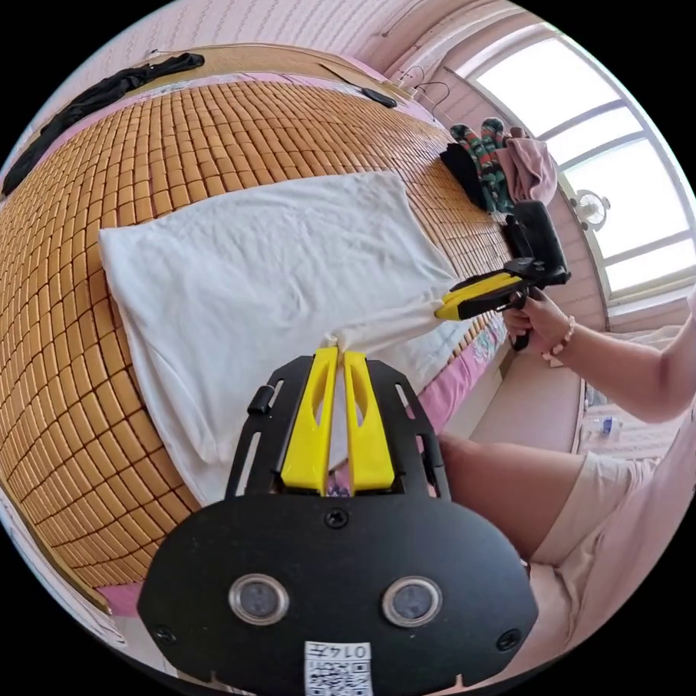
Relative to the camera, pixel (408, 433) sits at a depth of 7.5 cm.
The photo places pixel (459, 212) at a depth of 51.2 cm.
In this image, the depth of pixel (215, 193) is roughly 21.9 cm.
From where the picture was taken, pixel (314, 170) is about 30.3 cm away.
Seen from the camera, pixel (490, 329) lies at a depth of 47.2 cm.
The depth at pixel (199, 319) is 19.5 cm.
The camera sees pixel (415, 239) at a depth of 37.6 cm.
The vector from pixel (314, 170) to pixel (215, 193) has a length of 17.9 cm.
